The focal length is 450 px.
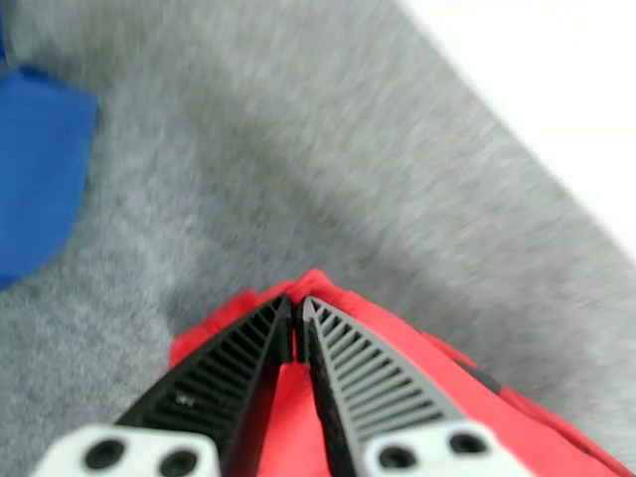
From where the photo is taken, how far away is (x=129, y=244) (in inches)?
9.73

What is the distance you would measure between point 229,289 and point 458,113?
0.19m

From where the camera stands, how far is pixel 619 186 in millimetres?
323

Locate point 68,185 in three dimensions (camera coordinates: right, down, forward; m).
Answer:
(-0.123, -0.025, 0.230)

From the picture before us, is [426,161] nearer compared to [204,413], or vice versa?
[204,413]

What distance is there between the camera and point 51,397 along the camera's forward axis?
0.22 m

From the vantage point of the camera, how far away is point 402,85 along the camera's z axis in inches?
11.89

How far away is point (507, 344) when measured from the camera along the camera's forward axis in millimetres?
289

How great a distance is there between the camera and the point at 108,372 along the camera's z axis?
22.8cm

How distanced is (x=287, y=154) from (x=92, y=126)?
0.11 meters

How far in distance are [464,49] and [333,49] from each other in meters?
0.10

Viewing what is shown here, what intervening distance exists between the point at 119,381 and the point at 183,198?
102 millimetres

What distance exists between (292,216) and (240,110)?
72mm

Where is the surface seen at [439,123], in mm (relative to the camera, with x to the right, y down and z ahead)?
(86, -74, 303)

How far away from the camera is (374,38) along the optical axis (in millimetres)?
303

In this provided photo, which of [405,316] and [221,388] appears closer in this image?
[221,388]

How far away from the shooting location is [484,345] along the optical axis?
0.28 meters

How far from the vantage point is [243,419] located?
88 mm

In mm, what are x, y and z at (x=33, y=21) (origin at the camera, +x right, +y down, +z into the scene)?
(-152, -116, 247)

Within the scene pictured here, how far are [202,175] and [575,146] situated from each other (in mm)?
256
